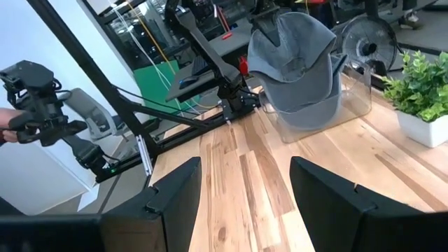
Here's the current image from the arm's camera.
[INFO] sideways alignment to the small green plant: 28 centimeters to the right
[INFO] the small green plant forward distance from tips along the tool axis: 25 centimeters
